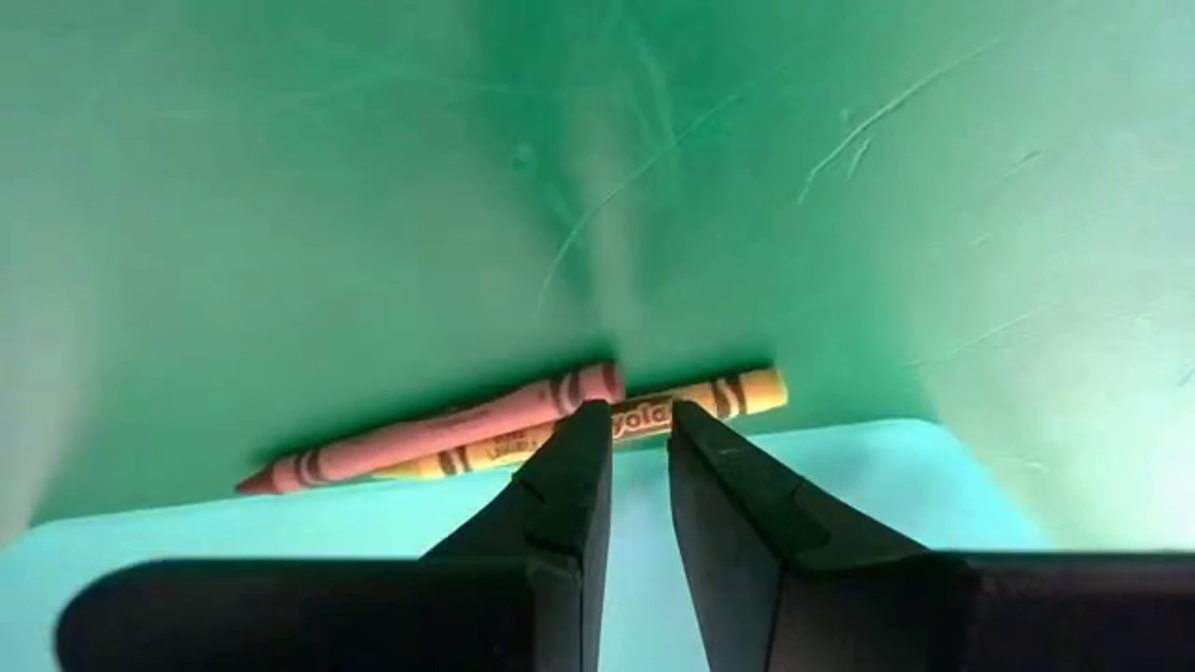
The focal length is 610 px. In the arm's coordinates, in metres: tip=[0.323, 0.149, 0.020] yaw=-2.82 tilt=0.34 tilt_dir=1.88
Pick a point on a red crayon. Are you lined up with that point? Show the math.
Red crayon: pixel (546, 400)
Where the gripper would land: (645, 354)
Error right in the picture ≈ -0.020 m
Error up in the picture ≈ -0.007 m
Picture right, in the arm's axes = (cos(yaw), sin(yaw)) = (cos(-2.82), sin(-2.82)) = (-0.949, -0.316)
Picture up, in the arm's axes = (-sin(yaw), cos(yaw)) = (0.316, -0.949)
Move = error right × picture right + error up × picture up = -0.020 × (-0.949, -0.316) + (-0.007) × (0.316, -0.949) = (0.017, 0.013) m
New position = tip + move = (0.323, 0.149) + (0.017, 0.013) = (0.340, 0.162) m
Length of the move = √(0.017² + 0.013²) = 0.021 m
Lined up (within 0.02 m)? 0.021 ≥ 0.02, so no
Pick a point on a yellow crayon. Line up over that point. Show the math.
Yellow crayon: pixel (749, 392)
Where the gripper would land: (645, 354)
Error right in the picture ≈ 0.023 m
Error up in the picture ≈ -0.008 m
Picture right, in the arm's axes = (cos(yaw), sin(yaw)) = (cos(-2.82), sin(-2.82)) = (-0.949, -0.316)
Picture up, in the arm's axes = (-sin(yaw), cos(yaw)) = (0.316, -0.949)
Move = error right × picture right + error up × picture up = 0.023 × (-0.949, -0.316) + (-0.008) × (0.316, -0.949) = (-0.024, 0.000) m
New position = tip + move = (0.323, 0.149) + (-0.024, 0.000) = (0.299, 0.149) m
Length of the move = √((-0.024)² + 0.000²) = 0.024 m
Lined up already (within 0.02 m)? 0.024 ≥ 0.02, so no
